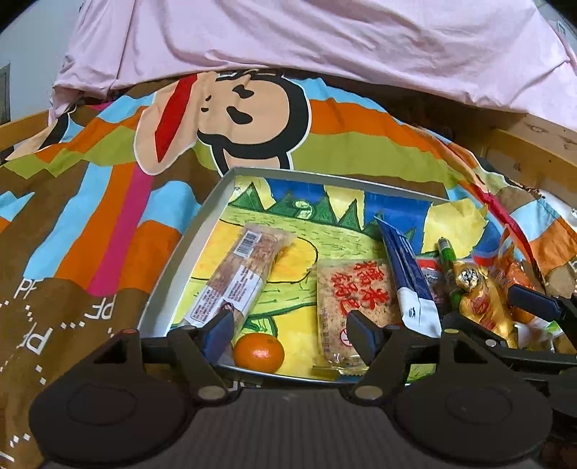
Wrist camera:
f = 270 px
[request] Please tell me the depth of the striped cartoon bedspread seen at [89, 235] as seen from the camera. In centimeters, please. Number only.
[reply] 22.9
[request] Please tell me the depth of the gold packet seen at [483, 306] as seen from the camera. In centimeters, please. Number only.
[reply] 18.1
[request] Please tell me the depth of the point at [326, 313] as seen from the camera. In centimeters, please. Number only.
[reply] 19.6
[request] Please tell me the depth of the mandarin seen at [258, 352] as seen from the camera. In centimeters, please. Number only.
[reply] 16.4
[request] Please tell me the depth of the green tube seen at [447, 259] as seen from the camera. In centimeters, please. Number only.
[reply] 25.0
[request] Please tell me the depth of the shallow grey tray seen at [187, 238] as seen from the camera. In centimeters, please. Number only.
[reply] 23.7
